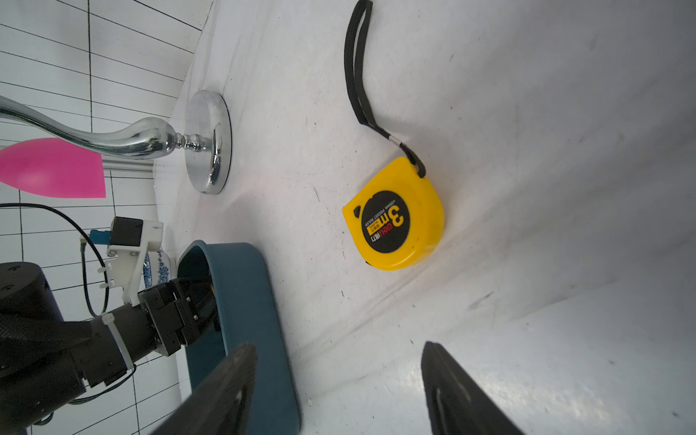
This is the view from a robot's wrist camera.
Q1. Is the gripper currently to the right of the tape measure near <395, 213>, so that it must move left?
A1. no

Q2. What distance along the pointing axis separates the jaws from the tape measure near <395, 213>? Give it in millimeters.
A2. 64mm along the approach axis.

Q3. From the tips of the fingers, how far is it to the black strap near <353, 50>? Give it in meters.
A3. Around 0.187m to the black strap near <353, 50>.

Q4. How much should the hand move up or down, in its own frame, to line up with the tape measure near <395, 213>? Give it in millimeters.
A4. Move 27mm up.

